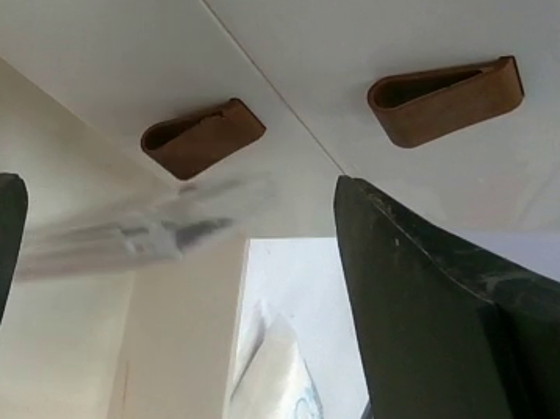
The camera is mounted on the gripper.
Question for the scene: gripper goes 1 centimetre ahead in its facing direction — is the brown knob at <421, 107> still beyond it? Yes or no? Yes.
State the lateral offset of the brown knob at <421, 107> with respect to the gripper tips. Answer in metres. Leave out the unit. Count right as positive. 0.062
